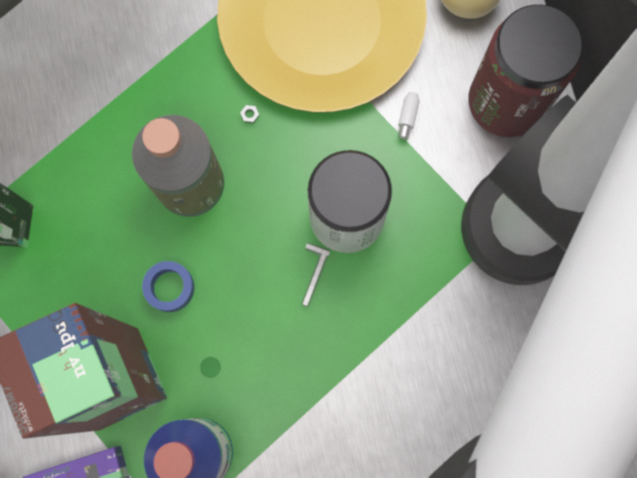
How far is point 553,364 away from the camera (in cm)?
37.8

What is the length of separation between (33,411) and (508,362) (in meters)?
0.439

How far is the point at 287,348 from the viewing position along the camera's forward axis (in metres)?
0.821

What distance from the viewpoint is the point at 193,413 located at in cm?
81.0

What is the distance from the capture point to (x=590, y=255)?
1.199ft

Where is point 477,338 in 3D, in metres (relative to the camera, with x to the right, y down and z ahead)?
(0.153, 0.097, 0.821)

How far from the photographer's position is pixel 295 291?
83.2cm

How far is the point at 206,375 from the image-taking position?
815 millimetres

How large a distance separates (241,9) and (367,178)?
260mm

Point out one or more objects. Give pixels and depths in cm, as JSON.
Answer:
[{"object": "bottle", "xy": [178, 165], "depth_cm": 72.7}]

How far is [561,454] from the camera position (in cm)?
38.0

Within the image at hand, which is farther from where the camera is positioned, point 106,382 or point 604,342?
point 106,382

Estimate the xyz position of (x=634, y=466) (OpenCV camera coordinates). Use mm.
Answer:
(296, 213, 797)

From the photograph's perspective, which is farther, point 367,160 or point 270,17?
point 270,17

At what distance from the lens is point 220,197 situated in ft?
2.790

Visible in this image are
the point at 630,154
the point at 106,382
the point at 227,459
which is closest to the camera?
the point at 630,154

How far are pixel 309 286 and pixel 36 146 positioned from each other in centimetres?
31.3

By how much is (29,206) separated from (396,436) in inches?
16.59
